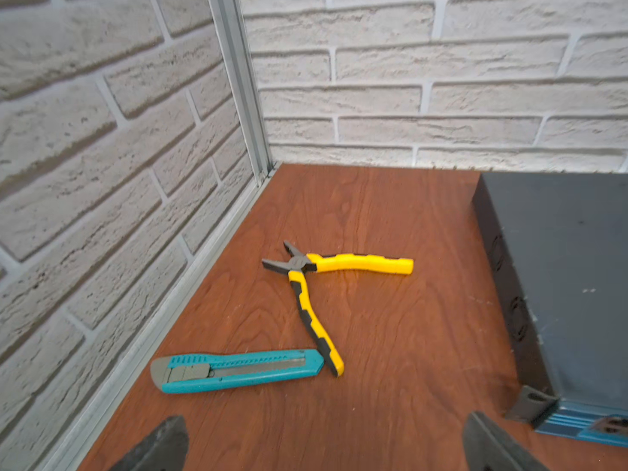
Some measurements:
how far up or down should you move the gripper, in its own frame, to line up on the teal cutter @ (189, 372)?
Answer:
down 115 millimetres
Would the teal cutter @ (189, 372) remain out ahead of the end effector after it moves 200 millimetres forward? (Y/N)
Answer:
N
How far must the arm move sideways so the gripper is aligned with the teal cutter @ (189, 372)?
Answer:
left 125 millimetres
